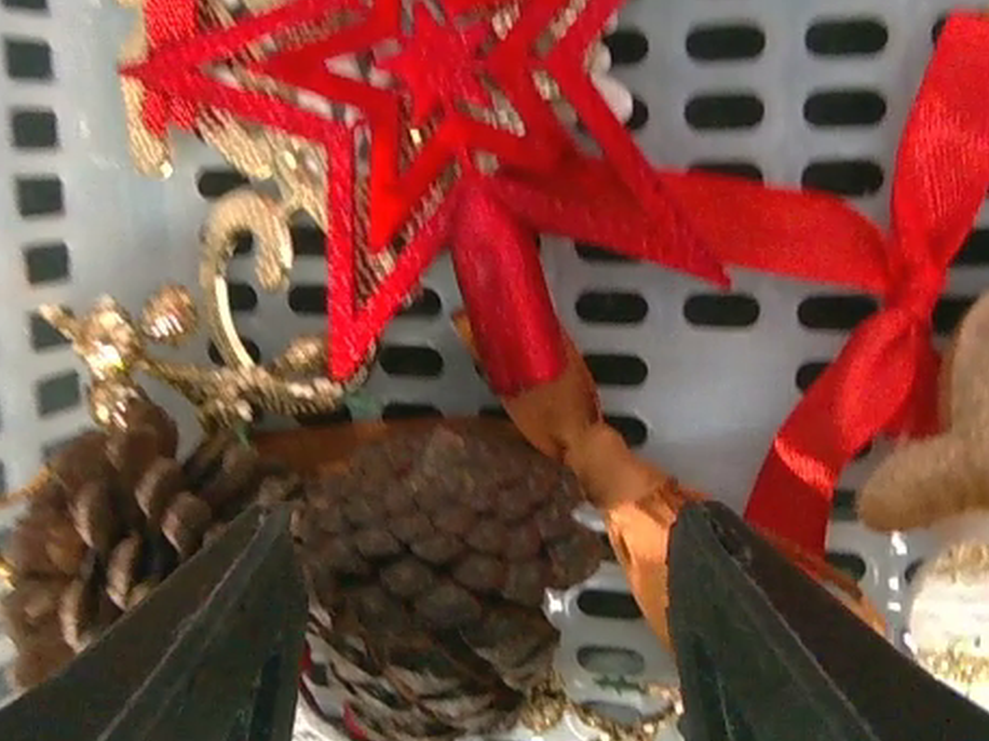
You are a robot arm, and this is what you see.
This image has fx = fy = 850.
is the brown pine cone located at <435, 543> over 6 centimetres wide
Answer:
no
